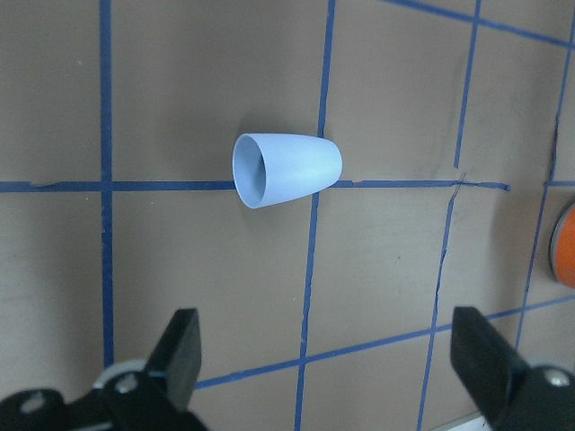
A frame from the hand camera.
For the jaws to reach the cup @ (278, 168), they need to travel 3.4 cm to the left, 2.9 cm up and 26.9 cm forward.
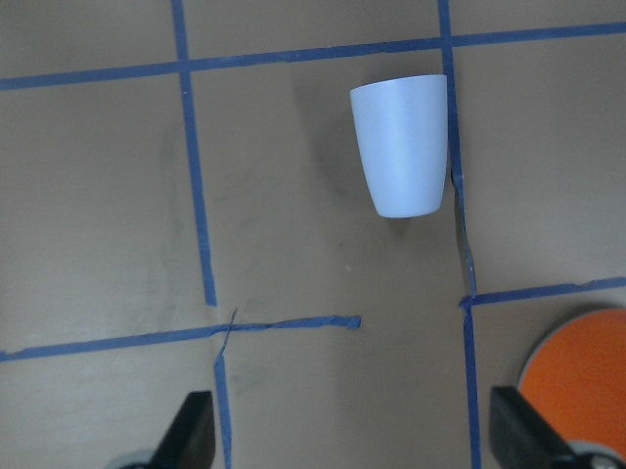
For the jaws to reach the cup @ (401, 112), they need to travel 5.2 cm to the right, 13.1 cm up and 19.8 cm forward.
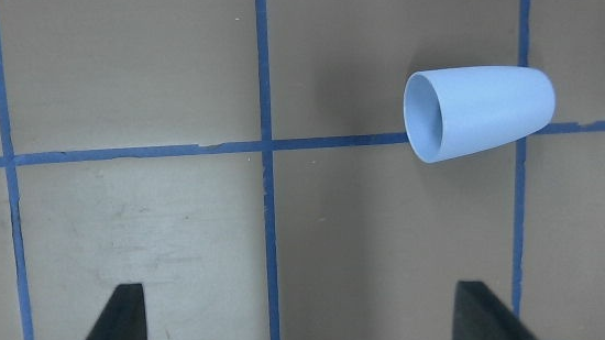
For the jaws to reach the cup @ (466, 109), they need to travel 14.8 cm to the right, 3.1 cm up and 27.3 cm forward.
